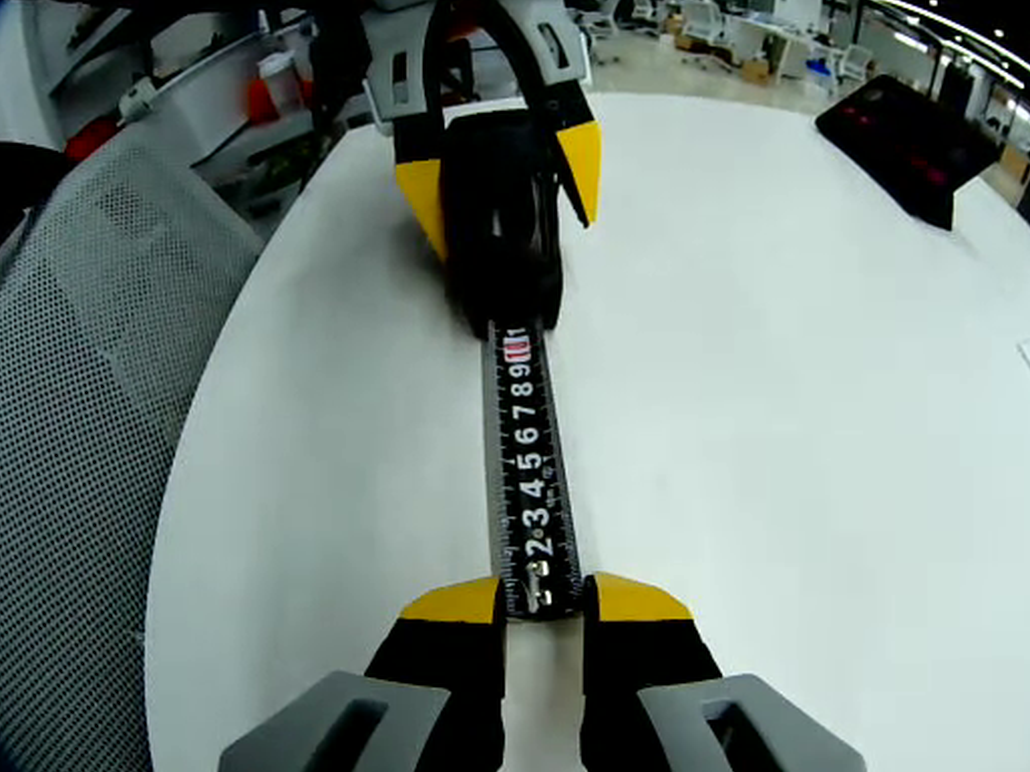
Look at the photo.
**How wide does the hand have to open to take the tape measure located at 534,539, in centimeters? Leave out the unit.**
2.4

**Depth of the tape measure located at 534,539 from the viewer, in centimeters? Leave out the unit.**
12.2

